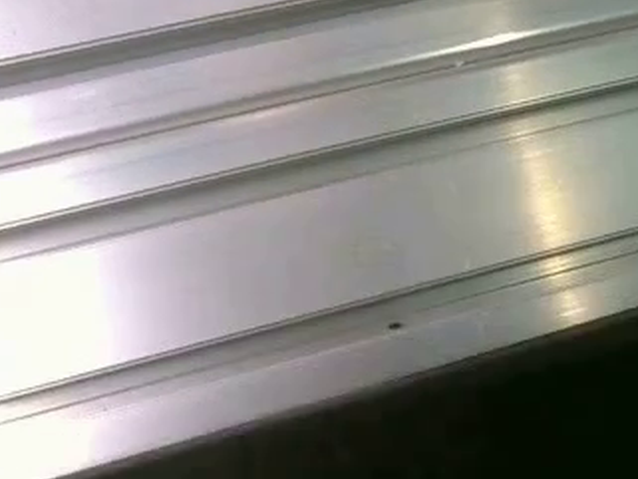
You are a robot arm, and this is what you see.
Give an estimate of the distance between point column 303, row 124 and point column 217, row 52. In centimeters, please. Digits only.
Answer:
2.8
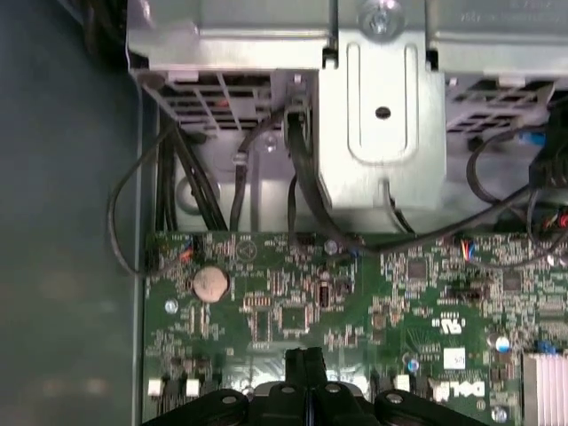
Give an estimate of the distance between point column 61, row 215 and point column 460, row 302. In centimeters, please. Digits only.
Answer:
21.3
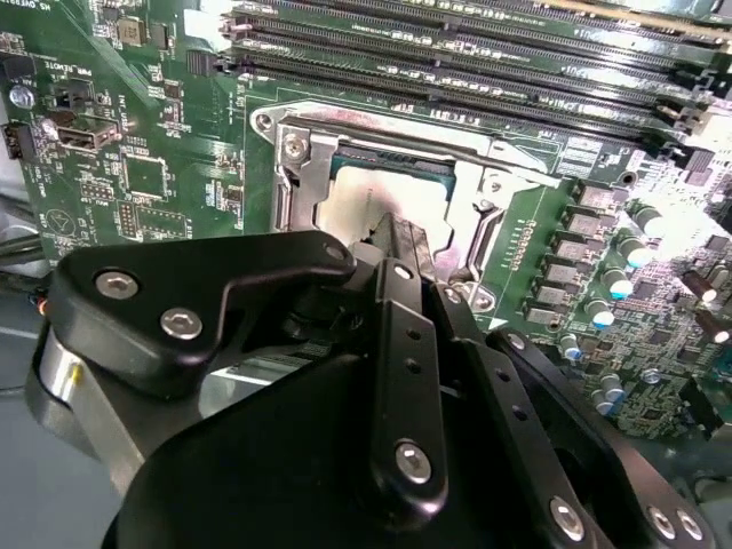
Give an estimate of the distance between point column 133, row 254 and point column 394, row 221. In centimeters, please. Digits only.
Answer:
9.5
